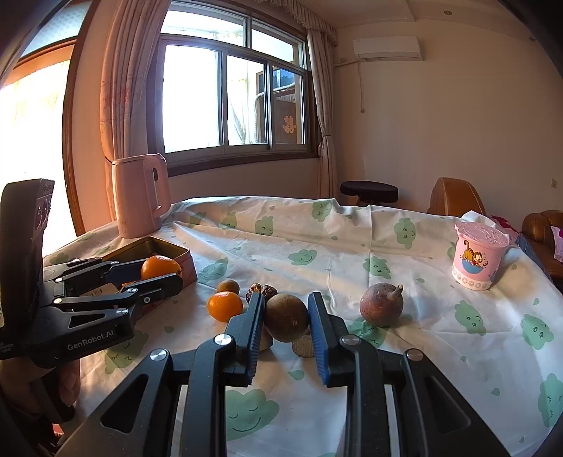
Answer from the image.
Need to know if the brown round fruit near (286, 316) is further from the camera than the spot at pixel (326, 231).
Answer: Nope.
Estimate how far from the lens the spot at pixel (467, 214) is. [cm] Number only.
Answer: 36.2
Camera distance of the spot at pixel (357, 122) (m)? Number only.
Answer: 2.140
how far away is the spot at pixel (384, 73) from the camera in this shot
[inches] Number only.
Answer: 65.9
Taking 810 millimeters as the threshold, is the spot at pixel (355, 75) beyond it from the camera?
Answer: Yep.
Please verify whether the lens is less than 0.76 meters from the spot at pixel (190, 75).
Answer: Nope.
